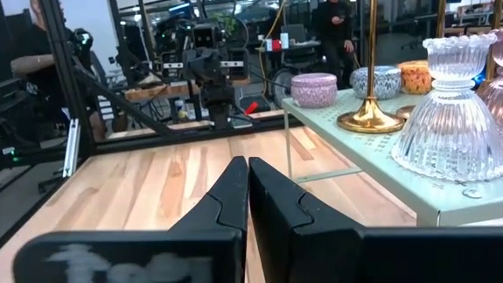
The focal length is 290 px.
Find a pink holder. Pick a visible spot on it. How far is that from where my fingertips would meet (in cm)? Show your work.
Where the fingertips would meet: at (252, 171), depth ≈ 10.9 cm
Pink holder: at (312, 86), depth ≈ 37.7 cm
Forward = object depth - fingertip depth = 37.7 - 10.9 = 26.8 cm
Right of the fingertips ≈ 10.6 cm
Down from the fingertips ≈ -6.7 cm
Total distance = sqrt(forward^2 + right^2 + down^2) = sqrt(26.8^2 + 10.6^2 + (-6.7)^2) = 29.6 cm
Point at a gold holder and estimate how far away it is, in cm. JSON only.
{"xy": [369, 120], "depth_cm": 28.9}
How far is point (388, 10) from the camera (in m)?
3.876
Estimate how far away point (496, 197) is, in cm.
16.5
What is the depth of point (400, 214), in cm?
38.4
